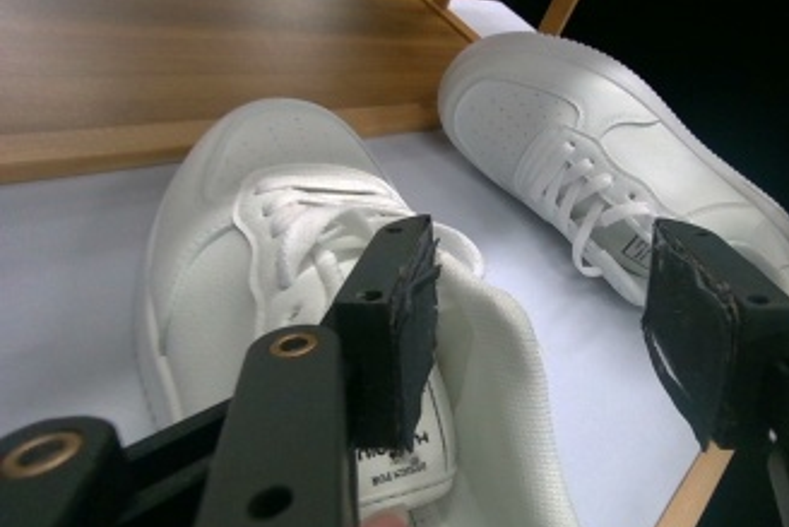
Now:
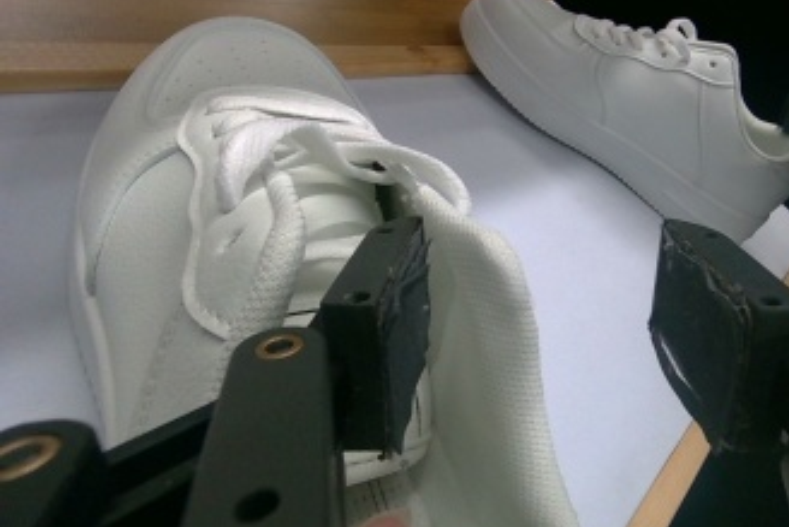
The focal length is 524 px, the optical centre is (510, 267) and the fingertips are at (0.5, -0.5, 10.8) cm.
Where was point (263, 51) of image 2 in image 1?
[298, 129]
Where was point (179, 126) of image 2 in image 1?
[233, 205]
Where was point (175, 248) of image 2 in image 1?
[240, 315]
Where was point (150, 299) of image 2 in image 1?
[218, 359]
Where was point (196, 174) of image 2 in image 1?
[252, 250]
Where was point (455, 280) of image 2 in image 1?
[474, 335]
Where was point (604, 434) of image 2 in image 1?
[617, 465]
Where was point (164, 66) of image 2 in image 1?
[215, 149]
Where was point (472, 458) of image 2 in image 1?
[493, 489]
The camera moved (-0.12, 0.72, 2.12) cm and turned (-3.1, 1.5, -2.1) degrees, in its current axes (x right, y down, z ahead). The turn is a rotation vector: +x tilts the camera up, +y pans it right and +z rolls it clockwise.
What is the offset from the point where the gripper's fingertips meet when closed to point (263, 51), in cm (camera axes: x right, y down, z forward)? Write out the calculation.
In image 1: (298, 129)
Lens distortion: small
With the camera's turn undone = (298, 129) rotated by (3.1, -1.5, 2.1) degrees = (284, 88)
Disparity in y = 88 - 51 = 37 px
Pixels from centre = 88 - 267 = -179 px
Depth = (focal length * move down - pixels from centre * move ahead) / disparity = (524 * 0.72 - (-179) * 2.12) / 37 = (377.28 - (-379.48)) / 37 = 756.76 / 37 = 20.5 cm
Right of the camera = (x - centre x) * depth / focal length = (263 - 510) * 20.5 / 524 = -9.7 cm
Down from the camera = (y - centre y) * depth / focal length = (51 - 267) * 20.5 / 524 = -8.5 cm
Offset = (right, down, depth) - fingertips = (-9.7, -8.5, 20.5) - (0.5, -0.5, 10.8) = (-10.2, -8.0, 9.7) cm
Between the fingers? no
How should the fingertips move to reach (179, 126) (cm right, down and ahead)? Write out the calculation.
In image 1: (233, 205)
Lens distortion: small
With the camera's turn undone = (233, 205) rotated by (3.1, -1.5, 2.1) degrees = (216, 164)
Disparity in y = 164 - 126 = 38 px
Pixels from centre = 164 - 267 = -103 px
Depth = (focal length * move down - pixels from centre * move ahead) / disparity = (524 * 0.72 - (-103) * 2.12) / 38 = (377.28 - (-218.36)) / 38 = 595.64 / 38 = 15.7 cm
Right of the camera = (x - centre x) * depth / focal length = (179 - 510) * 15.7 / 524 = -9.9 cm
Down from the camera = (y - centre y) * depth / focal length = (126 - 267) * 15.7 / 524 = -4.2 cm
Offset = (right, down, depth) - fingertips = (-9.9, -4.2, 15.7) - (0.5, -0.5, 10.8) = (-10.4, -3.7, 4.9) cm
Between the fingers? no
